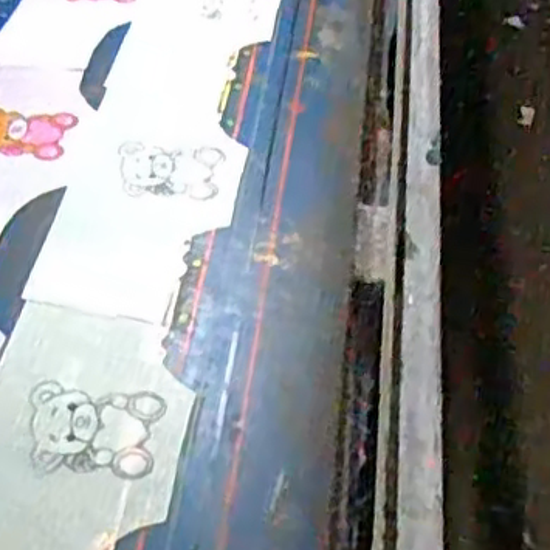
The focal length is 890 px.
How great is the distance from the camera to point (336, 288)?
664 mm

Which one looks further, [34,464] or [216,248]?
[216,248]

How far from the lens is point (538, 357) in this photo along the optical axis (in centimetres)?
178.3

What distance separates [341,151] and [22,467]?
37.6 cm

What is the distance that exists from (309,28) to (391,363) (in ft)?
1.183

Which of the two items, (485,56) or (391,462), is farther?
(485,56)

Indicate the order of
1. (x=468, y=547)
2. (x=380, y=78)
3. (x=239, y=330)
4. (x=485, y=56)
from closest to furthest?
(x=239, y=330) < (x=380, y=78) < (x=468, y=547) < (x=485, y=56)

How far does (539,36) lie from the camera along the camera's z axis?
2445 mm

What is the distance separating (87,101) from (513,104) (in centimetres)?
175.8

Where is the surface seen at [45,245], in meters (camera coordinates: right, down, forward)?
(-0.174, -0.022, 0.661)

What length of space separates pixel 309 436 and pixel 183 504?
0.299ft

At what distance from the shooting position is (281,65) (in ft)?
2.636

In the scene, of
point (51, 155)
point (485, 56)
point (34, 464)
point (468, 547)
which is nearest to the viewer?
point (34, 464)

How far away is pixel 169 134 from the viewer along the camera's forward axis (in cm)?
73.9

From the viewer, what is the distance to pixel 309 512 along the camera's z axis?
559mm

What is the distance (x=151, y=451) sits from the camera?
570 mm

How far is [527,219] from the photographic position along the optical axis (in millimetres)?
2036

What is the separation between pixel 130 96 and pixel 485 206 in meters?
1.478

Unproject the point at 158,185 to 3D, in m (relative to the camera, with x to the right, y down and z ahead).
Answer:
(-0.094, -0.072, 0.710)

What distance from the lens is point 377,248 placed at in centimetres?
69.4

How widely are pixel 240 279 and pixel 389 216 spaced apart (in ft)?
0.453

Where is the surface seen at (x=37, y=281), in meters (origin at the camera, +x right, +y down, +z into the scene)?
(-0.173, 0.005, 0.640)
